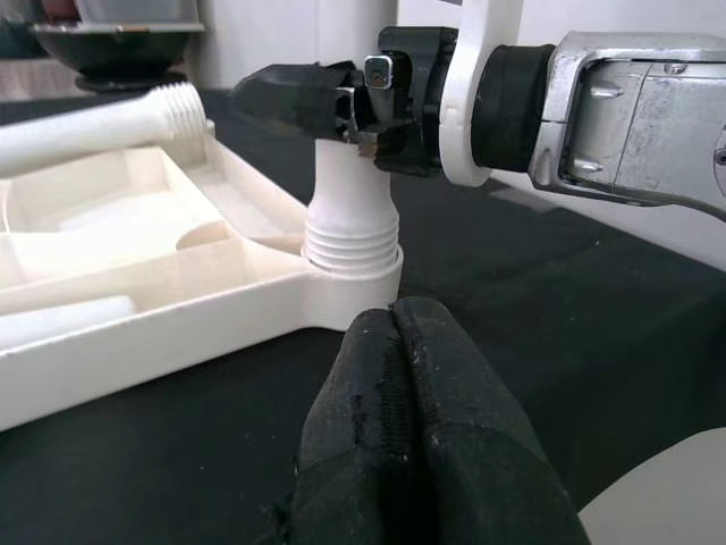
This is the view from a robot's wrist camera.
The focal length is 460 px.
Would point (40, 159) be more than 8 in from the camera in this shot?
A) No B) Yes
B)
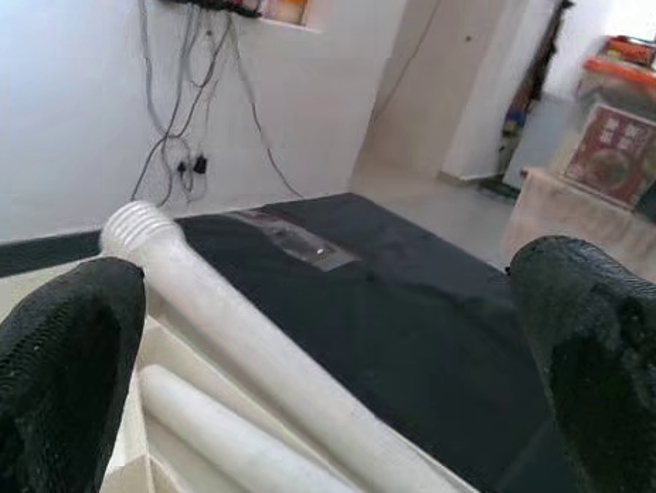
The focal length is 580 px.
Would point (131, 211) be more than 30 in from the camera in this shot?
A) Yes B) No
B)
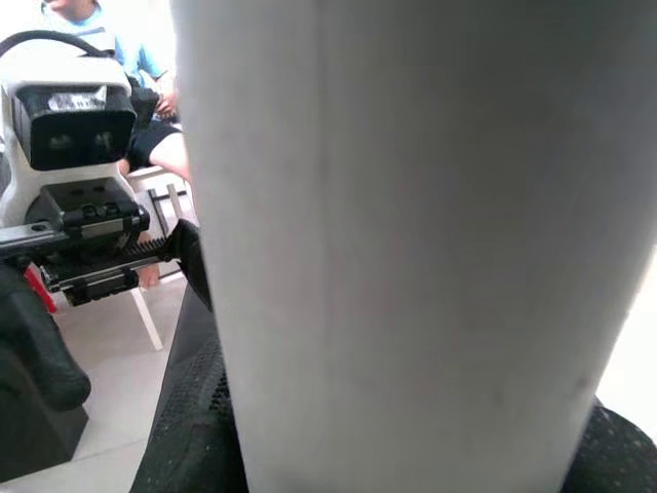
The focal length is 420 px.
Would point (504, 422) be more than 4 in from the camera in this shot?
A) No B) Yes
A)
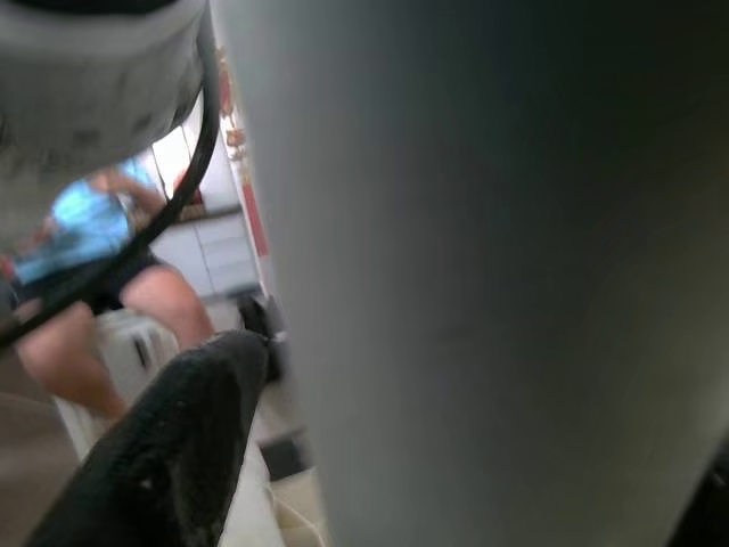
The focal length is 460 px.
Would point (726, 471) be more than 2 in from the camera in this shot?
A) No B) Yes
B)
